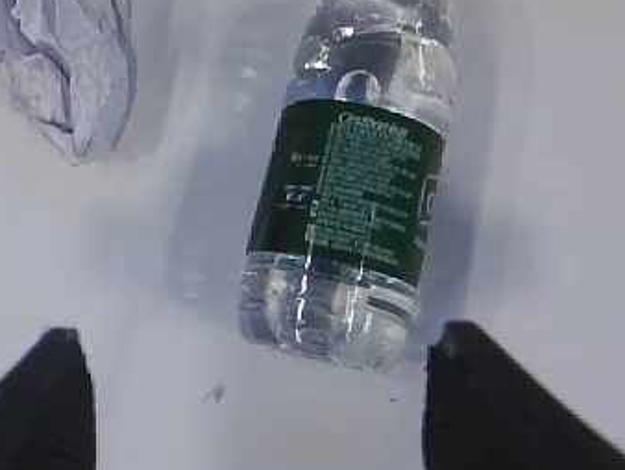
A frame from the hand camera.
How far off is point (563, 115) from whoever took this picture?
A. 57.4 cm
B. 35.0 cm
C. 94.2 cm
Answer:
B. 35.0 cm
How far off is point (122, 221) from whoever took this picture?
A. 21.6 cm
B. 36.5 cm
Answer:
B. 36.5 cm
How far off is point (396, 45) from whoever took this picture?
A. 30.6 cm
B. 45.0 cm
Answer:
A. 30.6 cm
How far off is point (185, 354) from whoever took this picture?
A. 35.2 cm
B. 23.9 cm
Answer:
A. 35.2 cm
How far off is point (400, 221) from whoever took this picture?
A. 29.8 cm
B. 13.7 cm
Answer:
A. 29.8 cm
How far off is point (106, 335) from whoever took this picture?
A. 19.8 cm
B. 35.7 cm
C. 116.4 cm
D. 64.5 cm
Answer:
B. 35.7 cm
